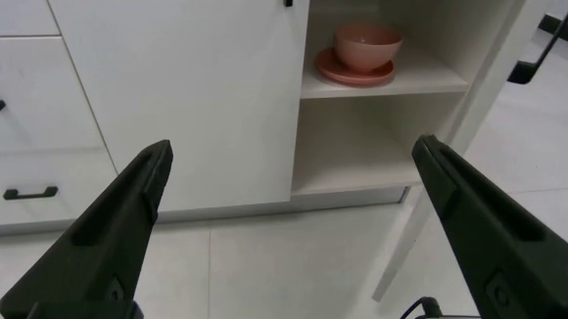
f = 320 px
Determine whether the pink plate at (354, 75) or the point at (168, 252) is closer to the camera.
the pink plate at (354, 75)
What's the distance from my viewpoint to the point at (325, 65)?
70.7 centimeters
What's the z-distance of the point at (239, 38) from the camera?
53.8 centimeters
